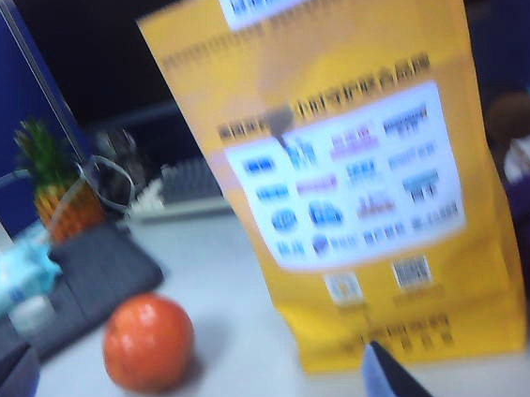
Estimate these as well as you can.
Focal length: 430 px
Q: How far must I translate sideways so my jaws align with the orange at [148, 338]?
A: From here, 2.7 inches left.
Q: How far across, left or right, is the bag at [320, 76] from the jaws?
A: 1.8 inches right, more or less.
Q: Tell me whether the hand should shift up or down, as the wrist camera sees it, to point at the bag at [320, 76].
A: Up from the camera's view.
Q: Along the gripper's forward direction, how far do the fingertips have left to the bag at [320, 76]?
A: Approx. 5.7 inches.
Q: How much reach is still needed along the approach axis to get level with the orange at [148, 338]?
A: Estimated 6.5 inches.
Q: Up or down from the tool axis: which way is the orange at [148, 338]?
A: You'd move down.
